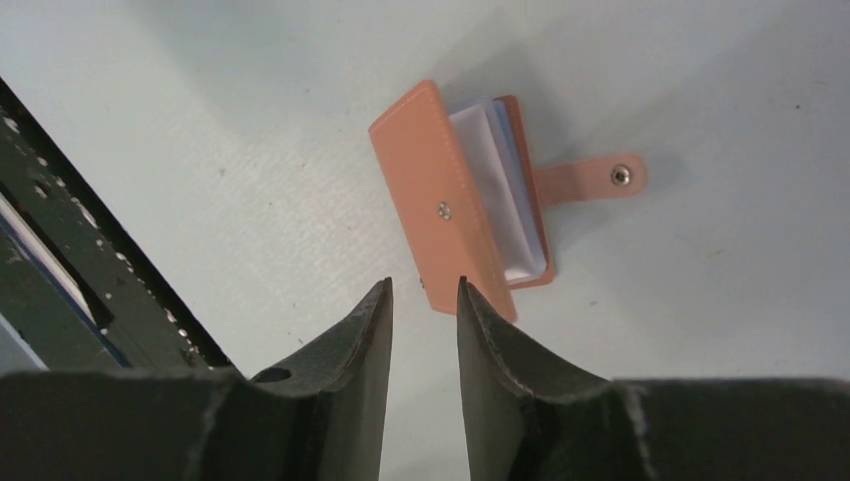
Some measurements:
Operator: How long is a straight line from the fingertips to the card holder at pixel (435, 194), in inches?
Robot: About 2.2 in.
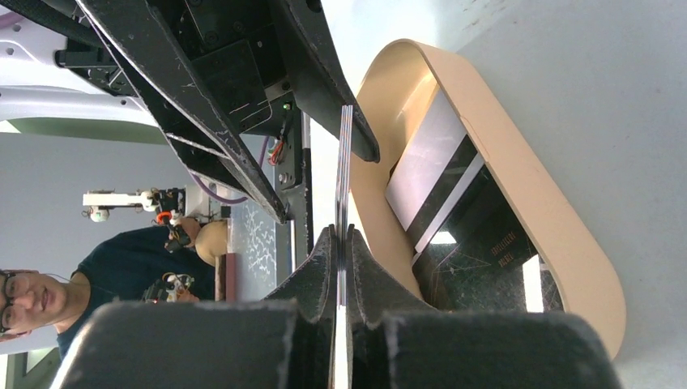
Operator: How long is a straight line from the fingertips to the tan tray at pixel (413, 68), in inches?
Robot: About 5.0 in.
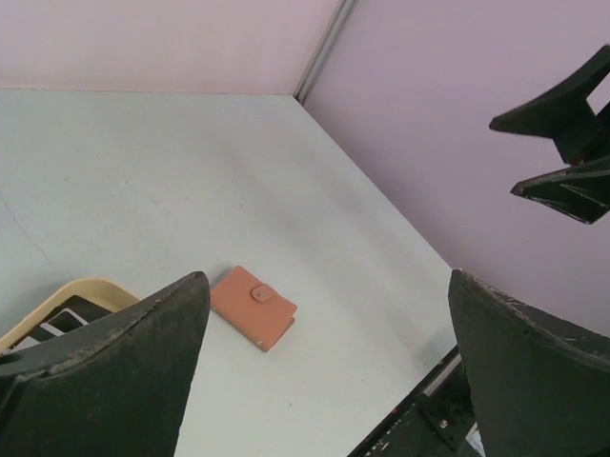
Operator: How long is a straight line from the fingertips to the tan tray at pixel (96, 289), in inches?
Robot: About 15.4 in.
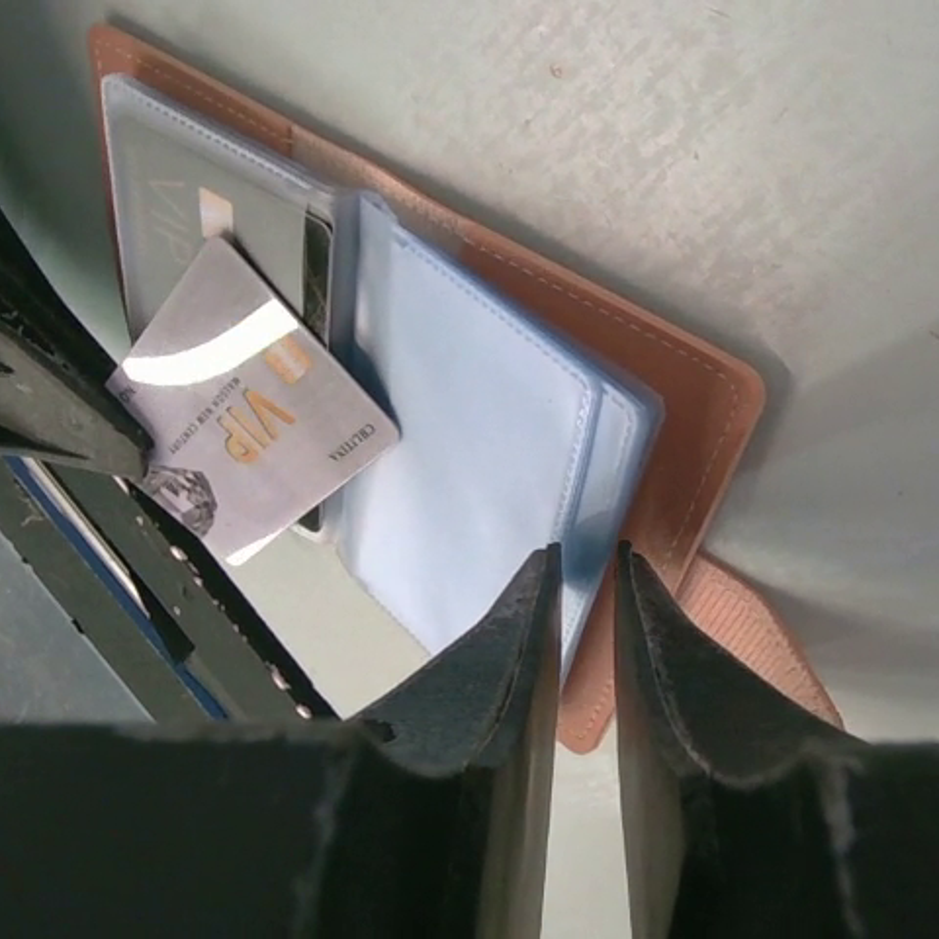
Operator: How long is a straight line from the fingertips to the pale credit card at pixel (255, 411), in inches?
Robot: About 3.5 in.
